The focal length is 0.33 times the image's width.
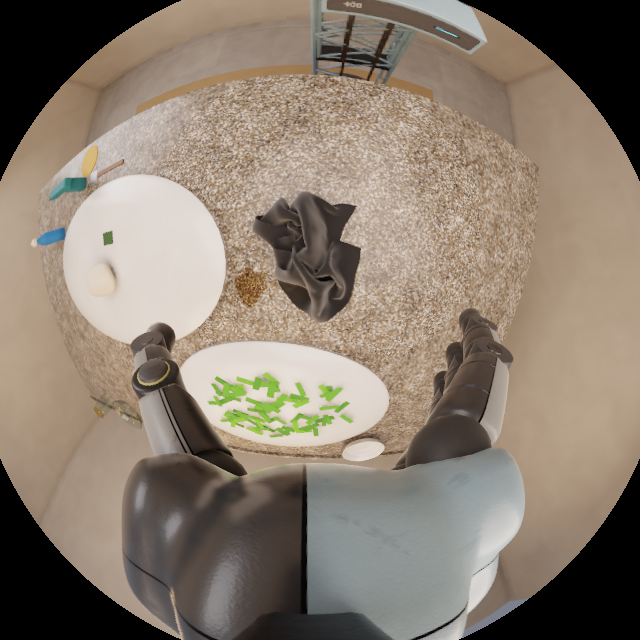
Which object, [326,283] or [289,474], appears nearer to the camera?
[289,474]

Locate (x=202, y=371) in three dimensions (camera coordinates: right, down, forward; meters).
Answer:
(-0.445, 0.195, 0.695)

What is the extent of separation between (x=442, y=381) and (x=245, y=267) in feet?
1.80

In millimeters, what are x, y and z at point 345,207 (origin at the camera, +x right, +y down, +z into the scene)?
(66, -289, 485)

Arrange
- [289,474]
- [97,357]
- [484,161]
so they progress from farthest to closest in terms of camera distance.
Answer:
1. [97,357]
2. [484,161]
3. [289,474]

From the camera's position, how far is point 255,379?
687 mm

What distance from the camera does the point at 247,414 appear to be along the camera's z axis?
78.5cm

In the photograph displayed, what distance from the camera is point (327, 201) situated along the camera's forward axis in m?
0.48

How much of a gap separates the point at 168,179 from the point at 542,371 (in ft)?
7.60

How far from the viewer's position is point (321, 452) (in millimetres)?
988

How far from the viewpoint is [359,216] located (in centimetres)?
50.0

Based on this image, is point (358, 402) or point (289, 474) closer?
point (289, 474)

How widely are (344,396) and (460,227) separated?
708 millimetres

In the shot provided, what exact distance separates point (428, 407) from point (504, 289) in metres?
0.63

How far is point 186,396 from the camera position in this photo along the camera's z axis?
7.7cm

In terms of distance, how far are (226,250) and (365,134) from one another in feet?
1.65

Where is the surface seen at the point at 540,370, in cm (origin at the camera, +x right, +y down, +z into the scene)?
(166.7, 38.2, 92.2)

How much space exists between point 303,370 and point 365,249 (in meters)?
0.43

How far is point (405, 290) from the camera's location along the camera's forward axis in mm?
593

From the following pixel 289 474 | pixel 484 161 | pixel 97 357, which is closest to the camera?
pixel 289 474

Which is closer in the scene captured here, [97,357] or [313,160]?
[313,160]

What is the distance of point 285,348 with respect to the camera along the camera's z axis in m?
0.65

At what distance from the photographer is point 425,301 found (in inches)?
24.00
